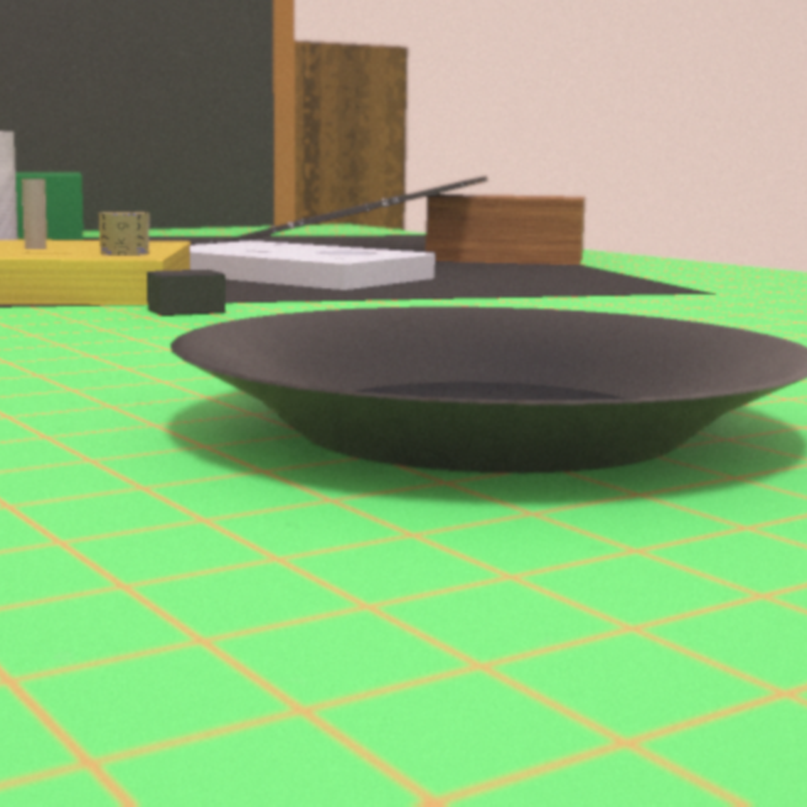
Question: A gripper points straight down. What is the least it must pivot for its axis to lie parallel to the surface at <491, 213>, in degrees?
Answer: 0

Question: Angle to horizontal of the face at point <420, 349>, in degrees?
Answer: 29

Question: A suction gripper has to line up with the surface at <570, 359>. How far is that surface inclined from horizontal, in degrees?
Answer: 29

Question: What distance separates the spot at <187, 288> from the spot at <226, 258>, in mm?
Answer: 143

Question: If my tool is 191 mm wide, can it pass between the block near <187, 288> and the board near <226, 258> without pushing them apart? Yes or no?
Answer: No

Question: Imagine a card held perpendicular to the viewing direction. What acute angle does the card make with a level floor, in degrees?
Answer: 79

